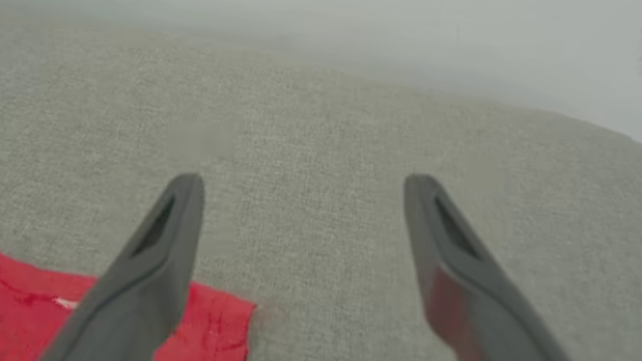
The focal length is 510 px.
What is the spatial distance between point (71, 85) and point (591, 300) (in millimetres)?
330

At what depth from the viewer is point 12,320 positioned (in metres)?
0.211

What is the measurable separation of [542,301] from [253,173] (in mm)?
169

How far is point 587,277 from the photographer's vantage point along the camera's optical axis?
0.943 feet

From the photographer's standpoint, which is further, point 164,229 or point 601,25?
point 601,25

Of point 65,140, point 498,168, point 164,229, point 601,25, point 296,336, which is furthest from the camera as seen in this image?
point 601,25

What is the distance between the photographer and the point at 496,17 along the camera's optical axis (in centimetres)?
47.5

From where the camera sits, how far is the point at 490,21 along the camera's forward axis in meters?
0.479

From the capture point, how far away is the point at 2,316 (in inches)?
8.30

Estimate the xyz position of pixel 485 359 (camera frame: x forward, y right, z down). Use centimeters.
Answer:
(7.2, 2.3, 2.5)

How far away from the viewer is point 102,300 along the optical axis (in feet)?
0.239

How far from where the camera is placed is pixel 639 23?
0.459 m

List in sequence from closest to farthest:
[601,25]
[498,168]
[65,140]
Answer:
[65,140] → [498,168] → [601,25]

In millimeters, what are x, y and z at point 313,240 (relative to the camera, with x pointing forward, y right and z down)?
(266, -4, 30)

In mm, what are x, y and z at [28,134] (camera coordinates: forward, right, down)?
(278, -167, -27)

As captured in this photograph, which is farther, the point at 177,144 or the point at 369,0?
the point at 369,0

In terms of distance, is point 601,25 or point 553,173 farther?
point 601,25

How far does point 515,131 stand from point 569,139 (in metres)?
0.043

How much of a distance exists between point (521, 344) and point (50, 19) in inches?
15.59

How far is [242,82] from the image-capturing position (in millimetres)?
344

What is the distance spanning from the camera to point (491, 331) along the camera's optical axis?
7.5cm

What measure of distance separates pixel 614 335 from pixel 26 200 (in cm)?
30.9

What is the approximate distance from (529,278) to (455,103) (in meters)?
0.147
